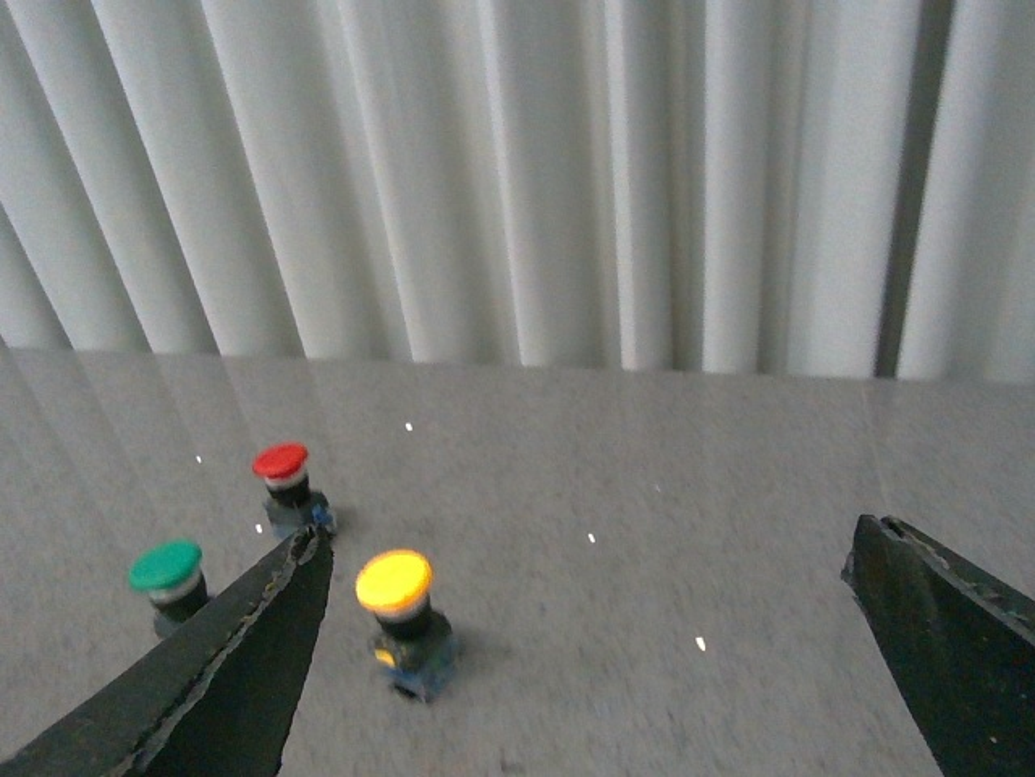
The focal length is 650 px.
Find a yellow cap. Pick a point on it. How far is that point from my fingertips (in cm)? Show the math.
Where the fingertips would meet: pixel (568, 541), depth ~ 10.0 cm
Yellow cap: pixel (393, 581), depth ~ 29.3 cm
Ahead = object depth - fingertip depth = 29.3 - 10.0 = 19.3 cm
Right of the fingertips ~ -6.5 cm
Down from the fingertips ~ 6.2 cm
Straight-line distance = sqrt(ahead**2 + right**2 + down**2) = sqrt(19.3**2 + (-6.5)**2 + 6.2**2) = 21.3 cm
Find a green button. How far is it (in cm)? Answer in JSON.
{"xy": [167, 565], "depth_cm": 33.0}
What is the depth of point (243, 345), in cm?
79.2
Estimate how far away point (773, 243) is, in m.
0.610
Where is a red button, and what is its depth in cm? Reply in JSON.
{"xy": [278, 462], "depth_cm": 42.0}
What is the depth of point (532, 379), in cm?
60.0
